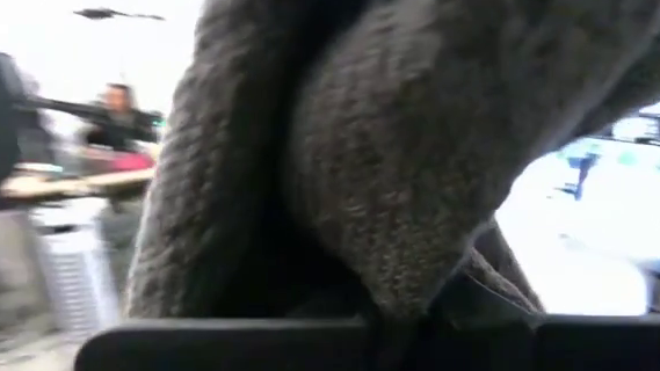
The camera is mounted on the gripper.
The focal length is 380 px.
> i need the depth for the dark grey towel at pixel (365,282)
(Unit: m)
About 0.068 m.
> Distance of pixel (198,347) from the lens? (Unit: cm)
About 3.6 cm.
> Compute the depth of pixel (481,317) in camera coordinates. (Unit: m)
About 0.057 m.
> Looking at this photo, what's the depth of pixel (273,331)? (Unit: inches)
About 1.4 in.
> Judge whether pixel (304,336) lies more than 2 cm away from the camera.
Yes.
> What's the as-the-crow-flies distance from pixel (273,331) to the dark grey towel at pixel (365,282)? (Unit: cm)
About 3.4 cm.
